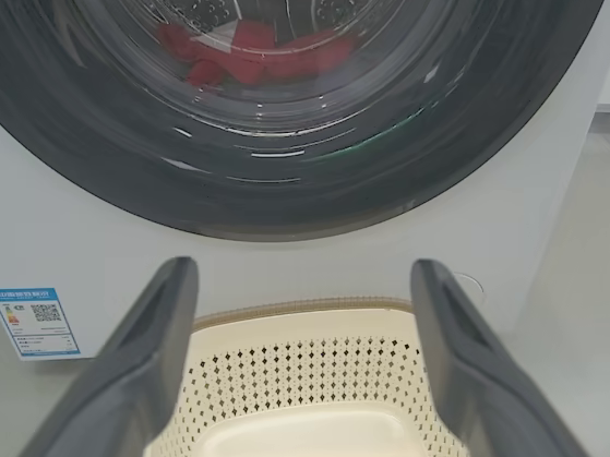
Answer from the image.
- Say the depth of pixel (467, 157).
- Depth: 416 millimetres.
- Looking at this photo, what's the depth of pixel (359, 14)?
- 432 millimetres from the camera.
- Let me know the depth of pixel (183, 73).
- I'd say 447 millimetres.
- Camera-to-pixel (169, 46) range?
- Its depth is about 456 millimetres.
